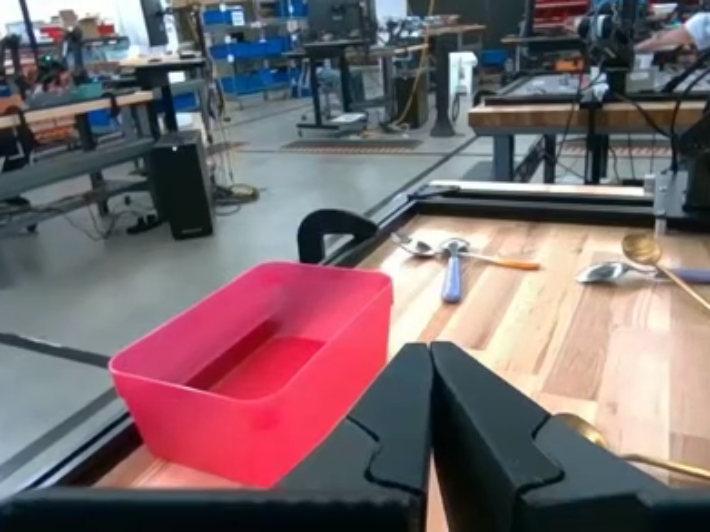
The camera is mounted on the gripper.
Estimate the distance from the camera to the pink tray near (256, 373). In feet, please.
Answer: 1.5 feet.
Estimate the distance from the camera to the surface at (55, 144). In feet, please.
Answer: 12.1 feet.
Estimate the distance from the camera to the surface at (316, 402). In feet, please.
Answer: 1.2 feet.
